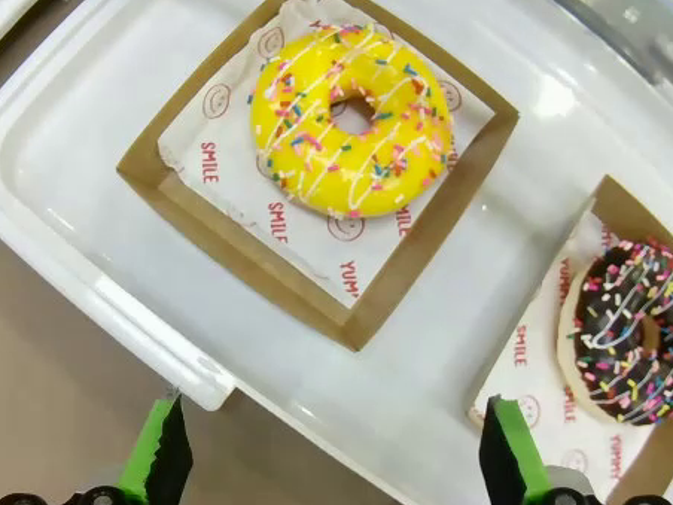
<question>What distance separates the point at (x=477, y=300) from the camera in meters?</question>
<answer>0.258</answer>
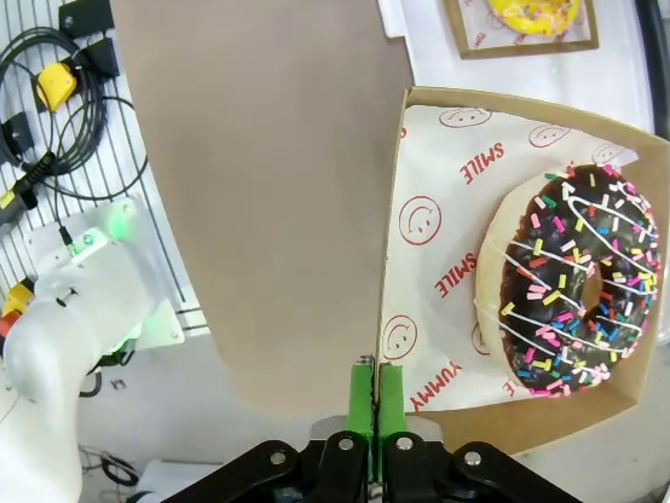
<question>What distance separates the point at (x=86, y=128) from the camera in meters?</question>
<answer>0.540</answer>
